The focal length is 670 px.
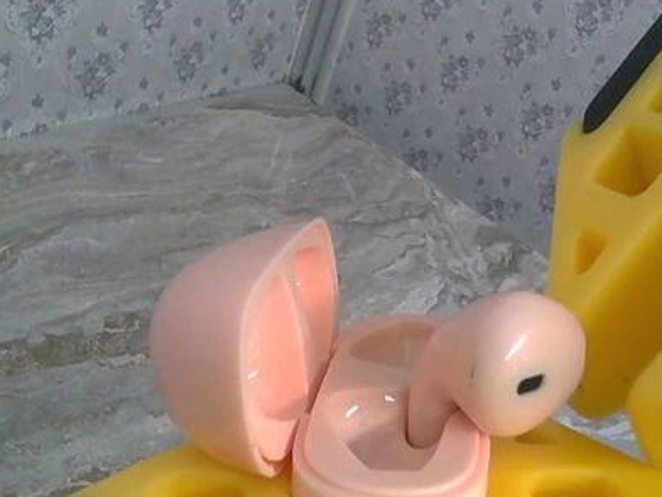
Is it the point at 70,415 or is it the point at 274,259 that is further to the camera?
the point at 70,415

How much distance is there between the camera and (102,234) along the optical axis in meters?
0.522

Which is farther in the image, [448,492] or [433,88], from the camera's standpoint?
[433,88]

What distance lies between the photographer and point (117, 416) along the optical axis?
405 millimetres

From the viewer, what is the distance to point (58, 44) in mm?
588

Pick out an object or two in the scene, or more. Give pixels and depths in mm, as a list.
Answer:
- charging case (387, 484): 63 mm
- pink earbud (505, 365): 66 mm

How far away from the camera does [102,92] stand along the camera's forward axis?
0.657 metres

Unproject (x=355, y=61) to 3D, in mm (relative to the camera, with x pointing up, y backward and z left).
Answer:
(244, -850, -32)

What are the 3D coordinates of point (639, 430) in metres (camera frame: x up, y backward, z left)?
(-0.019, -0.069, -0.032)

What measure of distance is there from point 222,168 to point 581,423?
1.275ft

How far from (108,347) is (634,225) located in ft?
1.342

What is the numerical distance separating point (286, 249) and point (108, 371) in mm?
379

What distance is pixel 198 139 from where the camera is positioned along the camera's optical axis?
0.670m

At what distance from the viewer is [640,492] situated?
66 mm

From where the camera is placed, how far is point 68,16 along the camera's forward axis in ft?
1.899

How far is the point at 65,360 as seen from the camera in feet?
1.389

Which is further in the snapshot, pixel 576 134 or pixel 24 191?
pixel 24 191
